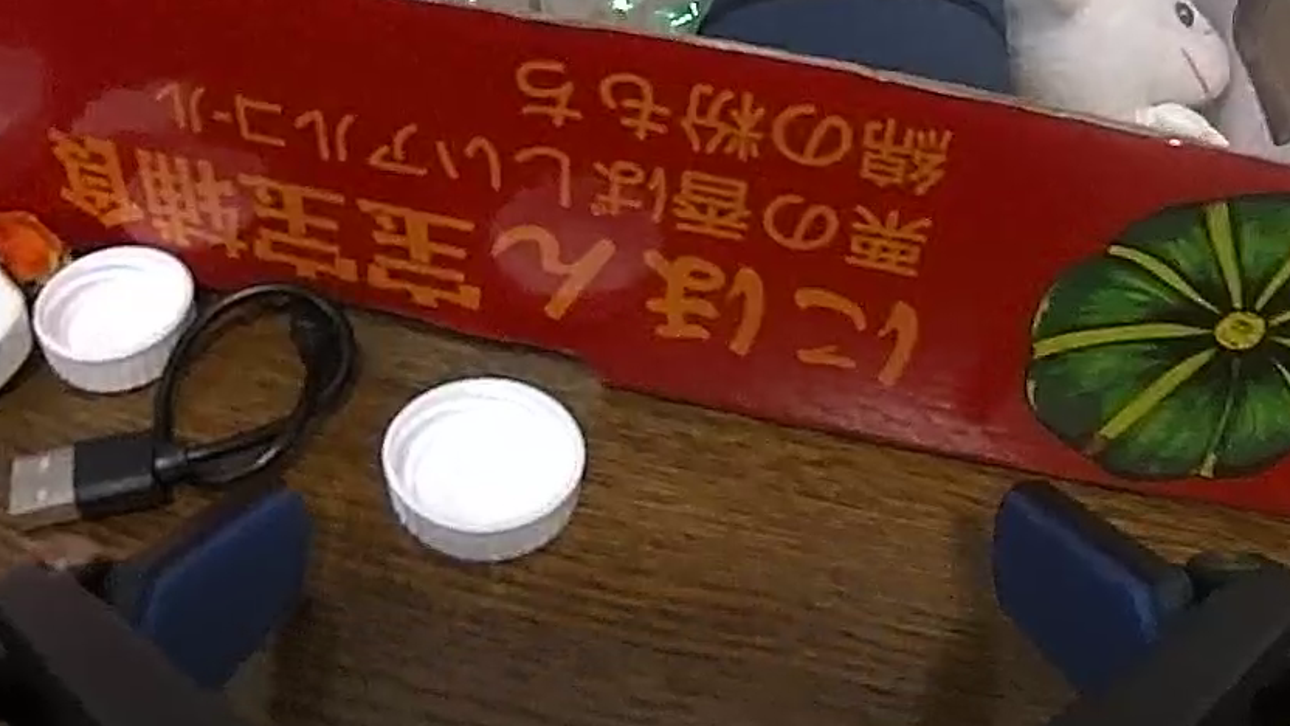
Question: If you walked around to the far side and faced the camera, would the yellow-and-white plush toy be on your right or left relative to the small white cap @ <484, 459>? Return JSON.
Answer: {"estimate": "left"}

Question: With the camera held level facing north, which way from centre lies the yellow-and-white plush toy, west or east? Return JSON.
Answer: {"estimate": "east"}

